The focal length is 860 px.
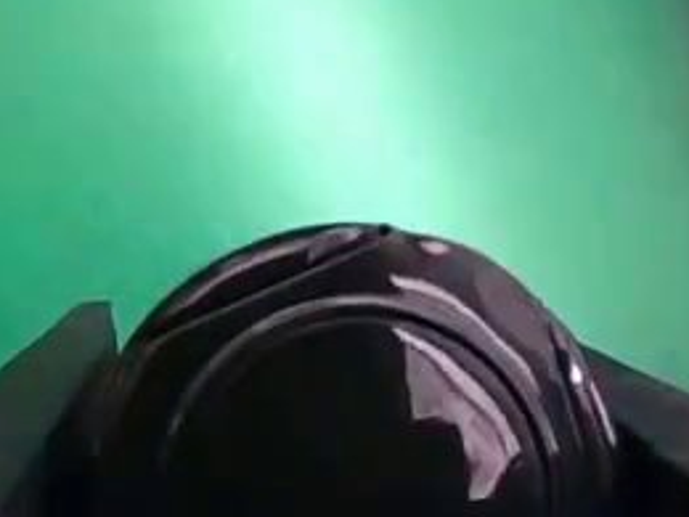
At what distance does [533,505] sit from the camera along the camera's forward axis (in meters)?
0.07

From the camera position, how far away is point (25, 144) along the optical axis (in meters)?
0.26

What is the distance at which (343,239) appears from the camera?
7.7cm

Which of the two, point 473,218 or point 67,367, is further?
point 473,218

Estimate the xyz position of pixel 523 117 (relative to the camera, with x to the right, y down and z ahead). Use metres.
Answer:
(0.055, -0.044, 0.279)

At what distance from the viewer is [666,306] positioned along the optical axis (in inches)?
11.29

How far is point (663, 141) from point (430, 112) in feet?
0.24

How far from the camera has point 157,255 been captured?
263 mm

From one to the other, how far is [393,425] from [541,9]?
0.23 metres

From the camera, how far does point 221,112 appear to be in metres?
0.27

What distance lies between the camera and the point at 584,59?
0.28 meters

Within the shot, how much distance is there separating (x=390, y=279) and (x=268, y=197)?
0.643 feet

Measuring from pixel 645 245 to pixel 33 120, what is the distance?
7.67 inches

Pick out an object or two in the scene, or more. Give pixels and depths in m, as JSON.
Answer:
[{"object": "black-lidded jar", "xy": [348, 436], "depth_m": 0.072}]

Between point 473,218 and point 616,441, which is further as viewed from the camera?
point 473,218

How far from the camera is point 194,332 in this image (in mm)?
73

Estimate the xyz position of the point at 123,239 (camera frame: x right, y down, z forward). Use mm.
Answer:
(-69, -6, 261)
